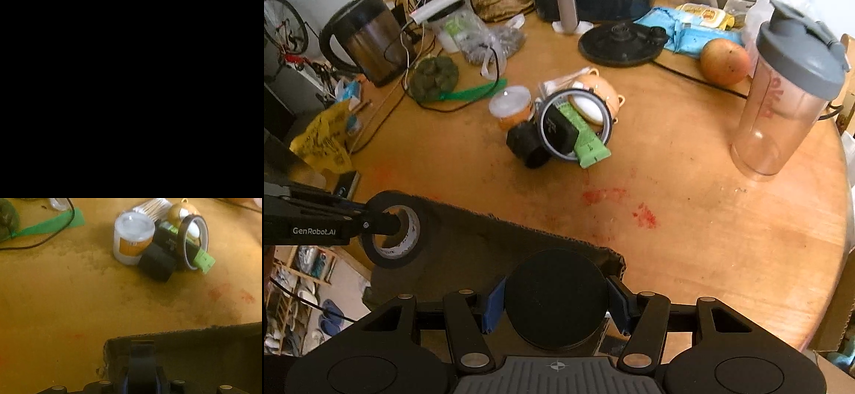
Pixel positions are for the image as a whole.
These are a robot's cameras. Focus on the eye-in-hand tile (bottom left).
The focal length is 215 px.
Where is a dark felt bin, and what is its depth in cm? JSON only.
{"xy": [216, 356], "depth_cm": 27.2}
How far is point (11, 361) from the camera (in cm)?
24.1
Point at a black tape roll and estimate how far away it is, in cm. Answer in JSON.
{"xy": [142, 384], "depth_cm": 11.0}
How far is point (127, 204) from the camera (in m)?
0.359
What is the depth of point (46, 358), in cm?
25.1
